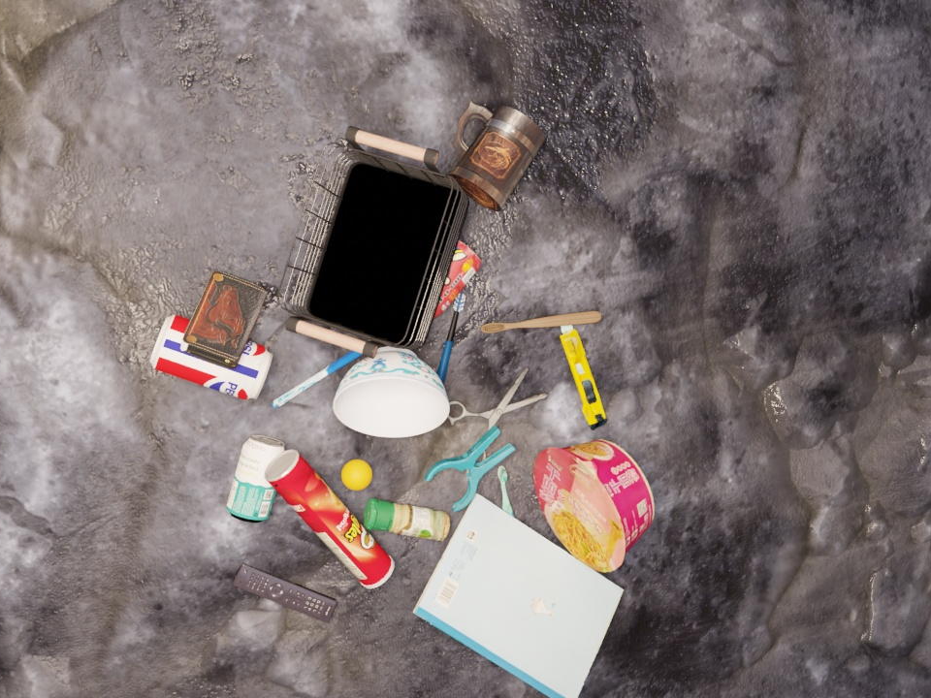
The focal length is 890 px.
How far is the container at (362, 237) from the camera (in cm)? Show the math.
Opposite edges: (404, 142), (342, 333)
Physical span parallel to the image plane ≈ 23.8 cm
Apparent span = √((404 − 342)² + (333 − 142)²) = 201 px
Distance = focal length × physical span / apparent span = 890 × 23.8 / 201 = 105.4 cm
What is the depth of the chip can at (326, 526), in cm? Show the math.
Opposite edges: (275, 458), (386, 582)
Physical span parallel to the image plane ≈ 21.0 cm
Apparent span = √((386 − 275)² + (582 − 458)²) = 166 px
Distance = focal length × physical span / apparent span = 890 × 21.0 / 166 = 112.6 cm
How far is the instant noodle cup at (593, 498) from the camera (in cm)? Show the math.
Opposite edges: (596, 439), (597, 571)
Physical span parallel to the image plane ≈ 17.5 cm
Apparent span = √((597 − 596)² + (571 − 439)²) = 132 px
Distance = focal length × physical span / apparent span = 890 × 17.5 / 132 = 118.0 cm
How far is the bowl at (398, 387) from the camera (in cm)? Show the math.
Opposite edges: (332, 402), (449, 402)
Physical span parallel to the image plane ≈ 14.8 cm
Apparent span = 449 − 332 = 117 px
Distance = focal length × physical span / apparent span = 890 × 14.8 / 117 = 112.6 cm
